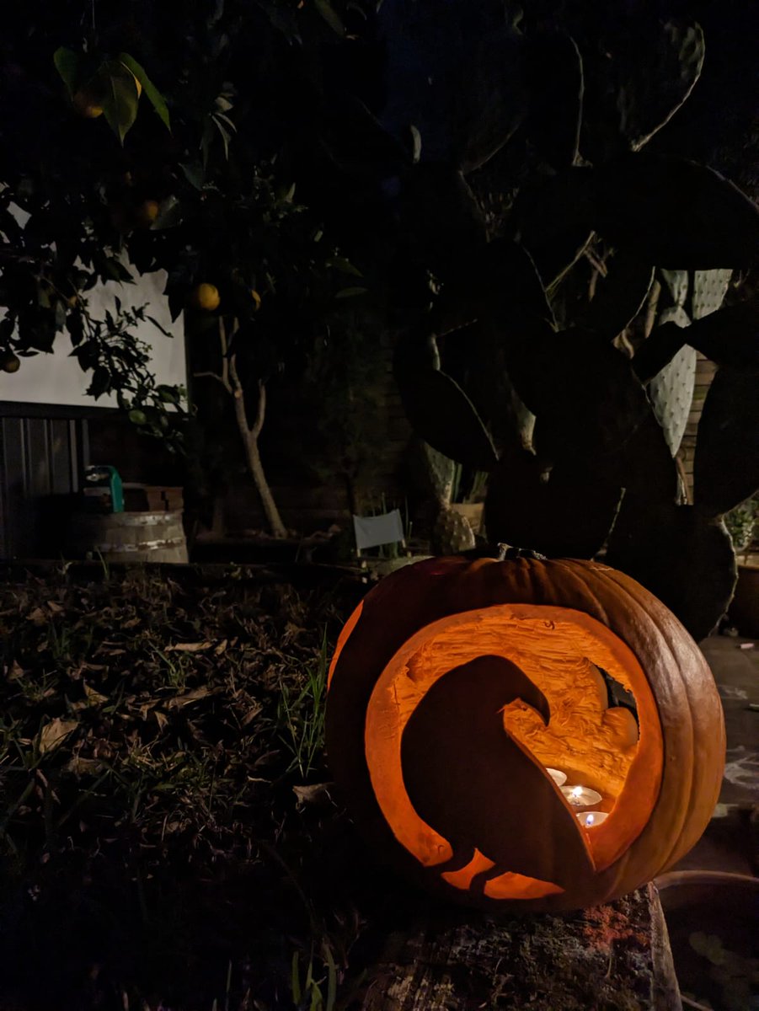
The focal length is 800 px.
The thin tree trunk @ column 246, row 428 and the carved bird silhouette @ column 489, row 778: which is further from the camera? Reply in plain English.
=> In this photo, of the thin tree trunk @ column 246, row 428 and the carved bird silhouette @ column 489, row 778, the more distant one is the thin tree trunk.
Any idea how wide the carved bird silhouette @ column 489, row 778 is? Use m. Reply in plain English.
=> The width of the carved bird silhouette @ column 489, row 778 is 0.13 m.
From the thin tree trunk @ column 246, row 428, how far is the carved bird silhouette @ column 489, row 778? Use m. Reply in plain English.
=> From the thin tree trunk @ column 246, row 428 to the carved bird silhouette @ column 489, row 778 it is 3.28 m.
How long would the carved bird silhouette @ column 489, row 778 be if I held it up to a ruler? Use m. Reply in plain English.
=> Physically, the carved bird silhouette @ column 489, row 778 is about 0.19 m in length.
